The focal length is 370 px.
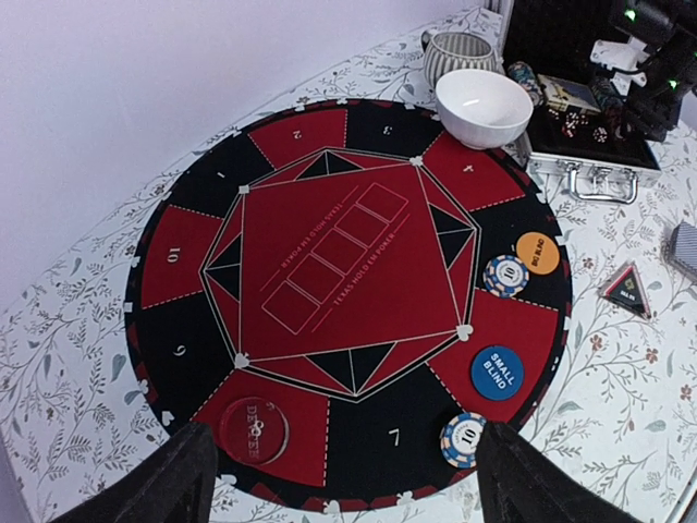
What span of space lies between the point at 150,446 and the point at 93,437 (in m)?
0.077

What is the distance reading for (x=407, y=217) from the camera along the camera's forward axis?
0.382m

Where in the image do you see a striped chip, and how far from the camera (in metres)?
(463, 439), 0.257 metres

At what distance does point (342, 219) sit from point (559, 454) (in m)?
0.312

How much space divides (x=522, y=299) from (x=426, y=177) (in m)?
0.172

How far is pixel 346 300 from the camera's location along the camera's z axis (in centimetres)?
34.3

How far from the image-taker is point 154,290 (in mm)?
367

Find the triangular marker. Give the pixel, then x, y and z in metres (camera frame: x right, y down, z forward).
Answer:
(628,290), at (0.300, 0.036, 0.313)

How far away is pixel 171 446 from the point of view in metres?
0.075

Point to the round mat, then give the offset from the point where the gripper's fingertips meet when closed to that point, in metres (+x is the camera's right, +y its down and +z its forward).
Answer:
(328, 252), offset (-0.017, -0.056, 0.276)

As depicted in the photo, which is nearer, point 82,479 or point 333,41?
point 82,479

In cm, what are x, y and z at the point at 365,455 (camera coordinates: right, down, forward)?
(1.6, 16.3, 27.4)

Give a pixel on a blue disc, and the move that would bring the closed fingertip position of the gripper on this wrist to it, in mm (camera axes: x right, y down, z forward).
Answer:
(498, 373), offset (132, 49, 198)

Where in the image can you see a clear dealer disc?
(254, 428)

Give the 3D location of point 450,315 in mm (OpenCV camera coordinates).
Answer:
(96, 54, 327)

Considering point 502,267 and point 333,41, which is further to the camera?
point 333,41

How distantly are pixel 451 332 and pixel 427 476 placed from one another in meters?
0.128

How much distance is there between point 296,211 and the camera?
15.70 inches

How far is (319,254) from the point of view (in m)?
0.370

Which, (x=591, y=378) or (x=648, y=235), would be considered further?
(x=648, y=235)

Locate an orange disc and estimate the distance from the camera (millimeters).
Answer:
(537, 253), 345 millimeters

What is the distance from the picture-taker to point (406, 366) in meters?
0.308

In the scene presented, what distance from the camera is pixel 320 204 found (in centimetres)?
40.1
